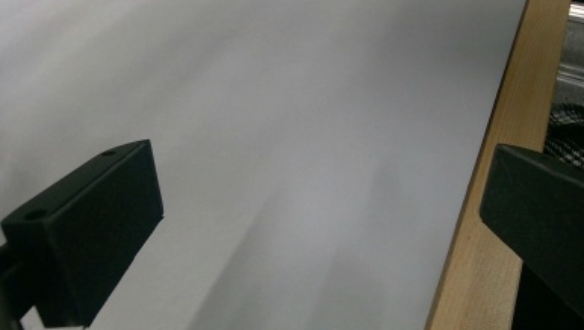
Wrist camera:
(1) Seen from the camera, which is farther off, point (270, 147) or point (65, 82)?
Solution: point (65, 82)
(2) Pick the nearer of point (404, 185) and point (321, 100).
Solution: point (404, 185)
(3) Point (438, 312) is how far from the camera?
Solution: 0.120 m
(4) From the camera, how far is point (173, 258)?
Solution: 0.135 m
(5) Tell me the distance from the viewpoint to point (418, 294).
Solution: 0.123 m
